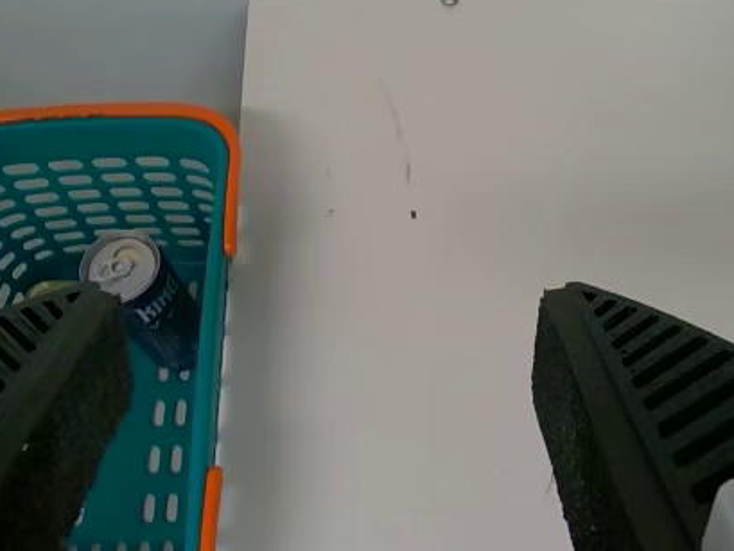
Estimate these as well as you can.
pixel (702,219) vs pixel (8,203) nearer: pixel (702,219)
camera range to pixel (171,365): 58.7cm
pixel (580,404) observed depth: 9.4cm
pixel (388,148) z-depth: 51.5cm
